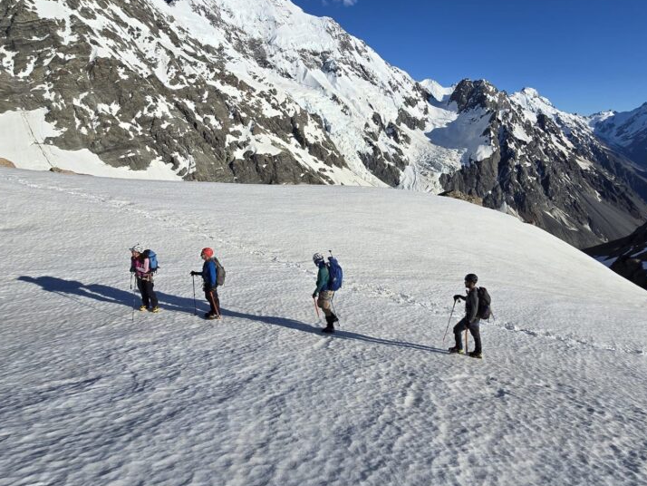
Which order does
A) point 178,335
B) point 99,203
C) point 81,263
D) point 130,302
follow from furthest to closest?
point 99,203, point 81,263, point 130,302, point 178,335

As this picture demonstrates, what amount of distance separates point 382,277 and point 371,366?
9.58m

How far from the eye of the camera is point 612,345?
13.4 metres

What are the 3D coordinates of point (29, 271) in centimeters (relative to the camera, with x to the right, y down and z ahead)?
(-989, 90, 1615)

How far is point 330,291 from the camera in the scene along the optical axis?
1179 centimetres

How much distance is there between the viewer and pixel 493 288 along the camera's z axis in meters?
19.6

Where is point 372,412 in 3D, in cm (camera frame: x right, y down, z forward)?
(90, 292, 782)

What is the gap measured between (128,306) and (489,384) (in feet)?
33.5

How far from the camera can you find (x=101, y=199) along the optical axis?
2721cm

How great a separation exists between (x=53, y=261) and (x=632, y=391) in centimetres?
1877

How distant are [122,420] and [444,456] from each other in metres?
4.89

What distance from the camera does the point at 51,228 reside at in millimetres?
20948

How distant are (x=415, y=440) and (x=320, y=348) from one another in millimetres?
4205

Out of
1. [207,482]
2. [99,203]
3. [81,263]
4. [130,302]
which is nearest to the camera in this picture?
[207,482]

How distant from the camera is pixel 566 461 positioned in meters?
6.67

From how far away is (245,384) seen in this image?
8.63 meters

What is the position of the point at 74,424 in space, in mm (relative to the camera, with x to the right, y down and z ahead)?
(-3619, 2652, 7152)

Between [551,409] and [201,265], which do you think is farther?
[201,265]

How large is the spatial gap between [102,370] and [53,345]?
85.9 inches

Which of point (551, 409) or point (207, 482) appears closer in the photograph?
point (207, 482)

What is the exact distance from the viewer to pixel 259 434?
6936 mm

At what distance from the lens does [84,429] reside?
23.0ft

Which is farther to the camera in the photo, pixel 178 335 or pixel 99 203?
pixel 99 203
